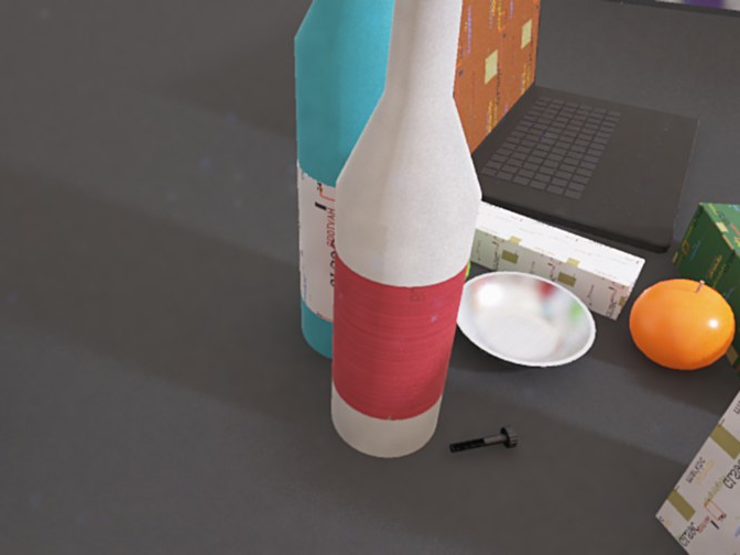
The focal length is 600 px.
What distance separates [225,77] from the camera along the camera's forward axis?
915mm

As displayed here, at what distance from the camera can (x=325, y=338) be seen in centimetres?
45.9

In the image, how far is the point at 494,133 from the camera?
77.3 centimetres

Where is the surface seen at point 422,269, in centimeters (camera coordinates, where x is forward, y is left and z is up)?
(30.3, -2.6, 0.4)

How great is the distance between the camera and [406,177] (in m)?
0.28

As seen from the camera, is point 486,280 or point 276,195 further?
point 276,195

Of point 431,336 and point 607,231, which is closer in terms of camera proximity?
point 431,336

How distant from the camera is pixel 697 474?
34.4 cm

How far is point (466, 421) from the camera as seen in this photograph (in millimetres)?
431

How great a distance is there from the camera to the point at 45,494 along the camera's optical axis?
1.199 feet

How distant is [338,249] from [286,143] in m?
0.46

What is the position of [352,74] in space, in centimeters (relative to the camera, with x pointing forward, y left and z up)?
(32.5, 0.9, 11.1)

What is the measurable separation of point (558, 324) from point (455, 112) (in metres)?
0.27

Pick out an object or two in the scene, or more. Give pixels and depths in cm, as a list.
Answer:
- bolt (502, 437): 41.0 cm
- box (555, 258): 52.5 cm
- laptop (563, 138): 76.9 cm
- bowl (524, 320): 51.1 cm

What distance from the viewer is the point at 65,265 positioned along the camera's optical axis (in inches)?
21.30

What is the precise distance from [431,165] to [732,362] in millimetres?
352

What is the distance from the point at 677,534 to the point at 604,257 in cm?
23.6

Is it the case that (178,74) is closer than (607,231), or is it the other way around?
(607,231)
